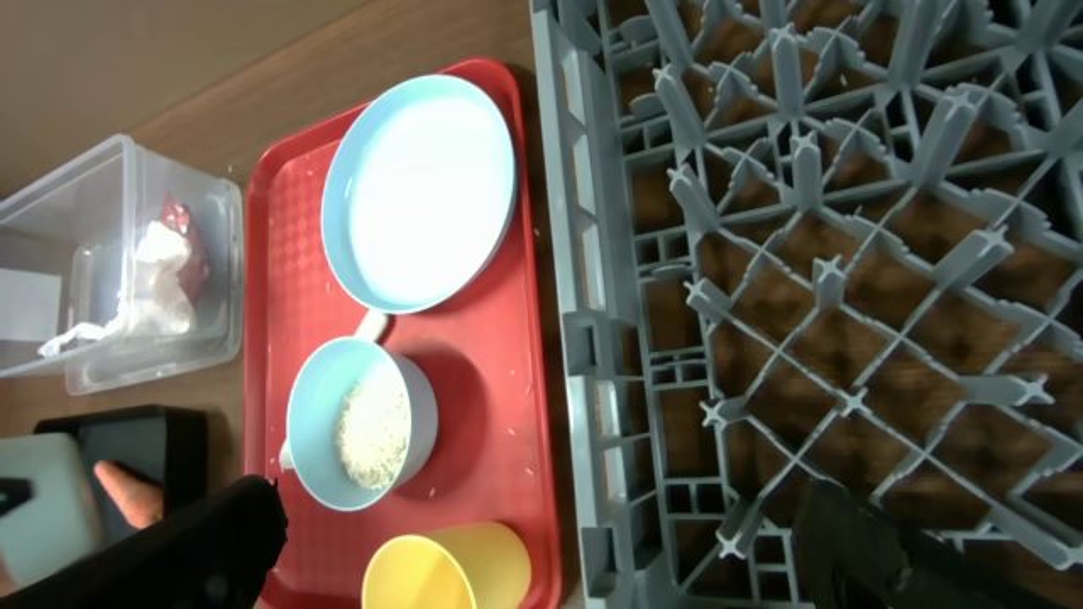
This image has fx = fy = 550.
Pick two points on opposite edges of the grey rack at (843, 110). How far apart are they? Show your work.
Physical size ≈ 21.8 cm
Edge pixels: (559, 303), (1068, 303)
Size in the image = 1068 − 559 = 509 px
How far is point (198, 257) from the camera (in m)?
0.520
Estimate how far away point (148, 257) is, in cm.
46.6
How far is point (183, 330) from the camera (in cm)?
50.0
